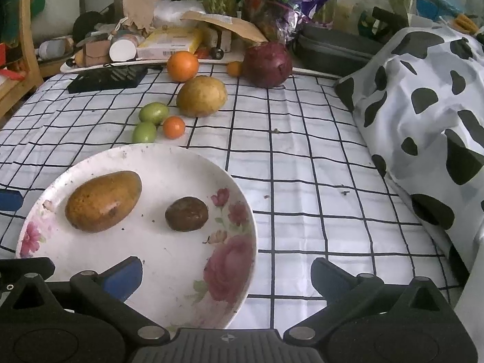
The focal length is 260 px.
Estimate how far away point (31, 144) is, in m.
0.293
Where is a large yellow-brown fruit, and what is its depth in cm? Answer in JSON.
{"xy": [202, 95], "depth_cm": 28.6}
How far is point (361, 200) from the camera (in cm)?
24.3
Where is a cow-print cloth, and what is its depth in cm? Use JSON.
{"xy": [426, 104], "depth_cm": 25.8}
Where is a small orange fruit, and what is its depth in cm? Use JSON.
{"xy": [183, 64], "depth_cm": 35.4}
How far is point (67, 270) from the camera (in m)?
0.184
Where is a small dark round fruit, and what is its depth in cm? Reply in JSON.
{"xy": [187, 214], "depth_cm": 19.8}
